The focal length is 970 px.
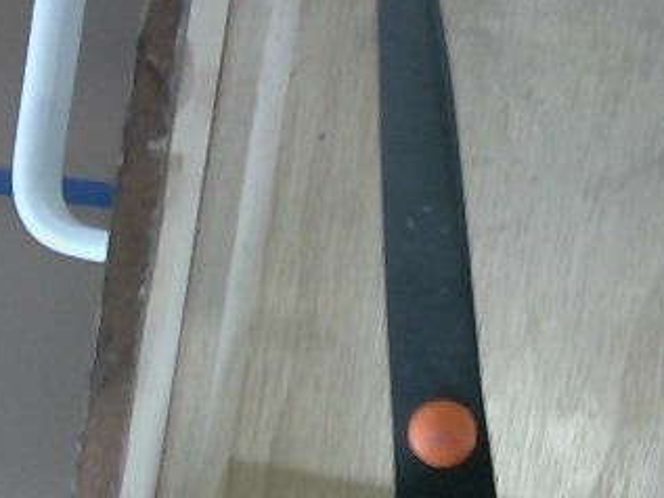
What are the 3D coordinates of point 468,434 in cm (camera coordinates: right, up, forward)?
(2.0, -2.8, 14.2)

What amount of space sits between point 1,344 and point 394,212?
261mm

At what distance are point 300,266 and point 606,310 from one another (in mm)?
82

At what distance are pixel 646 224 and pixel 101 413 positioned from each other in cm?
14.7

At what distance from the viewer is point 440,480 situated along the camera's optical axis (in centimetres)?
14.3

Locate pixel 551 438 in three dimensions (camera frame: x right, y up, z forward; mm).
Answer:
(60, -52, 259)

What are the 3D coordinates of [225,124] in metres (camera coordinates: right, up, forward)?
(-0.024, 0.028, 0.221)

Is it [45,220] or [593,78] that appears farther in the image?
[593,78]

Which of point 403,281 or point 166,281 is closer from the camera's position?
point 403,281

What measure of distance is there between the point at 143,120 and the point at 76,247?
1.87 inches

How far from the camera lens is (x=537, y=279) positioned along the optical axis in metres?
0.257

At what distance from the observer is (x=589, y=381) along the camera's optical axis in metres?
0.257

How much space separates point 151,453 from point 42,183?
0.223ft

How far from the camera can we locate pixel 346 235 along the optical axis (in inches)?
10.12

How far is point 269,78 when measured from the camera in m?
0.234

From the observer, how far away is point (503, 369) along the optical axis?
0.849ft

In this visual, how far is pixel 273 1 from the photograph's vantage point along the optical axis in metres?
0.227

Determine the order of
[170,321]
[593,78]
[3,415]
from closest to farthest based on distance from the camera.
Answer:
[170,321] → [593,78] → [3,415]

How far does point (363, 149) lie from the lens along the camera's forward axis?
25.6cm

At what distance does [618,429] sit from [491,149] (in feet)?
0.273

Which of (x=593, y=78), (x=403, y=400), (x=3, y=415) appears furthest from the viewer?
(x=3, y=415)

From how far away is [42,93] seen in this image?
0.751ft

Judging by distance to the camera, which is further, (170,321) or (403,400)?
(170,321)
